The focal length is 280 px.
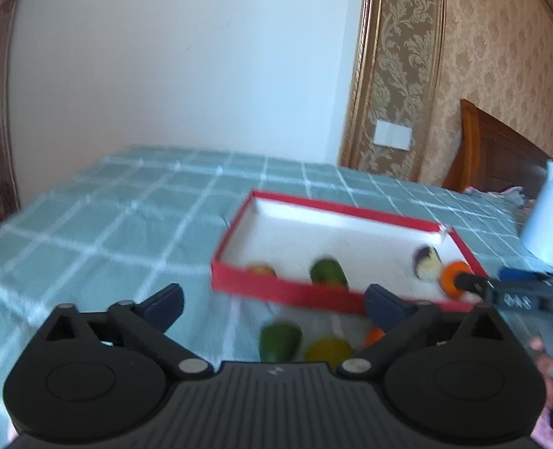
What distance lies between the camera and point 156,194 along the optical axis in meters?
0.426

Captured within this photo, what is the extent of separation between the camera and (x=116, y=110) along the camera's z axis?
745mm

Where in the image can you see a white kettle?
[552,214]

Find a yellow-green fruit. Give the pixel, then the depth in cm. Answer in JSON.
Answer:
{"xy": [328, 350], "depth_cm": 17.7}

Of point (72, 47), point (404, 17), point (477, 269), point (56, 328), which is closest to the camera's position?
point (56, 328)

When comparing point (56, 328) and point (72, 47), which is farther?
point (72, 47)

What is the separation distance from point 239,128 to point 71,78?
63.0cm

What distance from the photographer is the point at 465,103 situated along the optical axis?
98.5 centimetres

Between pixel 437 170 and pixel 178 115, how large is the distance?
113.6 cm

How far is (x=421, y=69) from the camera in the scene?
0.841 m

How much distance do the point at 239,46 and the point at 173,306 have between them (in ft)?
2.874

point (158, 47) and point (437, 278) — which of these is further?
point (158, 47)

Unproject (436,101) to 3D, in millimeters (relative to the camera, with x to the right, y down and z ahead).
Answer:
(694, -529, 973)

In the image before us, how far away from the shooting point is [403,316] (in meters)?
0.097

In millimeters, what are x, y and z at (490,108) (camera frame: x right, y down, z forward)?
(1165, -619, 1074)

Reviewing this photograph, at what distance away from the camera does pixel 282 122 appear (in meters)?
0.908

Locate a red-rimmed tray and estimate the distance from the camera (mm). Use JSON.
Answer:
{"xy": [283, 285], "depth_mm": 235}

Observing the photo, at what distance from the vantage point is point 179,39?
0.693 meters

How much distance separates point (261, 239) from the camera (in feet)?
1.140

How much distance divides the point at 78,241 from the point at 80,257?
3.5cm
